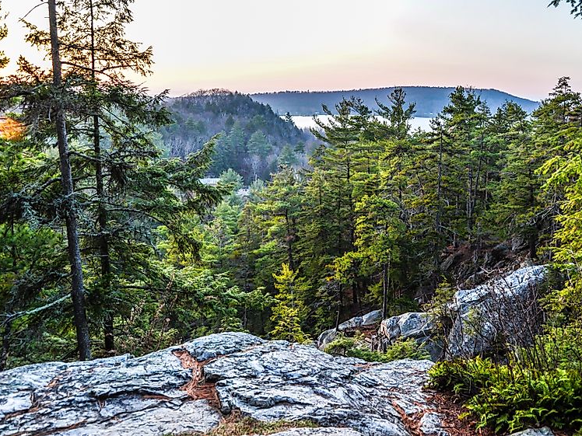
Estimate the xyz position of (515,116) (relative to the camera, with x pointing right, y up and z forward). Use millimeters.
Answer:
(12878, 5844, 21324)

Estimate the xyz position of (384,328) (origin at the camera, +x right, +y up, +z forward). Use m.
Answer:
(3.38, -3.97, 13.55)

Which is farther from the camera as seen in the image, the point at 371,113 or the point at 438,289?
the point at 371,113

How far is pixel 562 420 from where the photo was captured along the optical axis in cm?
308

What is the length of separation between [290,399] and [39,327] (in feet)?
16.7

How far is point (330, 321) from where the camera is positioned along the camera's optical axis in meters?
19.3

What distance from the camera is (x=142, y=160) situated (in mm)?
7410

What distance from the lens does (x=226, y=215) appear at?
93.5 ft

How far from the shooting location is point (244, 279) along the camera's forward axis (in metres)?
22.5

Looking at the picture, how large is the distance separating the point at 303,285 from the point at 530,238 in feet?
32.7

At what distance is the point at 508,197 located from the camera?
635 inches

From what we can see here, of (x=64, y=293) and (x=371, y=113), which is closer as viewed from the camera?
(x=64, y=293)

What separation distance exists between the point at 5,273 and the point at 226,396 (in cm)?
596

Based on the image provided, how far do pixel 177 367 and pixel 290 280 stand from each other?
11998 millimetres

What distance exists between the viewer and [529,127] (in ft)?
58.6

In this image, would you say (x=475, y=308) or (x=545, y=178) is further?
(x=545, y=178)

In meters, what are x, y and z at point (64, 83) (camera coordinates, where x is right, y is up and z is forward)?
(-3.30, 1.96, 5.66)

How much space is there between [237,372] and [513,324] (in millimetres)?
2766

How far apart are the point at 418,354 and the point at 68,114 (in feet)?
29.4

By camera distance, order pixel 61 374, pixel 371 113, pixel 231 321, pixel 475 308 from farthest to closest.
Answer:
pixel 371 113, pixel 231 321, pixel 475 308, pixel 61 374

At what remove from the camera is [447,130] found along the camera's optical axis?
17.7 m

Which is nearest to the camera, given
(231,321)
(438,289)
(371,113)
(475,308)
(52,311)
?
(475,308)

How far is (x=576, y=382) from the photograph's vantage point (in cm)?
316
